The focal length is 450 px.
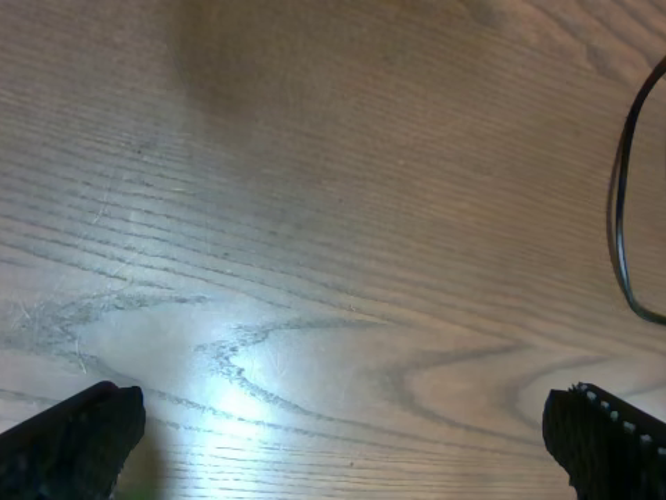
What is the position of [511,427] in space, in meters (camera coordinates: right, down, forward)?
(0.135, 0.134, 0.336)

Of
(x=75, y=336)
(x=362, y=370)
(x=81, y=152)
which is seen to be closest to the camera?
(x=81, y=152)

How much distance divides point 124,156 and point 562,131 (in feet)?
0.82

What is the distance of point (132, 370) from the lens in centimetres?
25.4

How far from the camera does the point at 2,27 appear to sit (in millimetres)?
195

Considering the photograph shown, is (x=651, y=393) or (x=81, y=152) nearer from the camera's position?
(x=81, y=152)

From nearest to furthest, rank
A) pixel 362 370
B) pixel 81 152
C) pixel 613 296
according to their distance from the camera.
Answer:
pixel 81 152 → pixel 362 370 → pixel 613 296

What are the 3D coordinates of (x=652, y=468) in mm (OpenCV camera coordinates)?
(51, 35, 69)

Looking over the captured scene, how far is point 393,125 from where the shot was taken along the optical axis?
0.807 feet

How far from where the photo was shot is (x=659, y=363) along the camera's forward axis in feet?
1.16

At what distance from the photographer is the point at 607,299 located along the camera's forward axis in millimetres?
320

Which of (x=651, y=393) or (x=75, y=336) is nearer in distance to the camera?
(x=75, y=336)

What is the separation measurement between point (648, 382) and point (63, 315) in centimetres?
42.3

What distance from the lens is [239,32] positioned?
21.5cm

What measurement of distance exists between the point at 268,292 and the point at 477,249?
13.3cm

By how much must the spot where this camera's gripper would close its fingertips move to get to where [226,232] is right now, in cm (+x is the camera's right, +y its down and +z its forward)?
(-5.9, -4.3, 14.8)

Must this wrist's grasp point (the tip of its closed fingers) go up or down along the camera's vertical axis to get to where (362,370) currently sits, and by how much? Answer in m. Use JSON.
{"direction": "down", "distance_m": 0.043}

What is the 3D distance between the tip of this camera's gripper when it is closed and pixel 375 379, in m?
0.21

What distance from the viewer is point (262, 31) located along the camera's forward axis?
0.22m

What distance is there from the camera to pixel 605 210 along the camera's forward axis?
0.30 meters

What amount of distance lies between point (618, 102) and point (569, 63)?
0.04 meters

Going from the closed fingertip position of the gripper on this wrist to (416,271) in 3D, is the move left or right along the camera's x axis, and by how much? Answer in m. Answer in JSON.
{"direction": "right", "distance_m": 0.050}

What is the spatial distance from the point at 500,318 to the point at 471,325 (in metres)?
0.02

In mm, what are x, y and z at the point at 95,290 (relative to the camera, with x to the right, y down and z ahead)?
(-123, 21, 236)

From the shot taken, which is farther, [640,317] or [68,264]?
[640,317]

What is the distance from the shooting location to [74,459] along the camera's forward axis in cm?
8.1

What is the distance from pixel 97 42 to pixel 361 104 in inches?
4.98
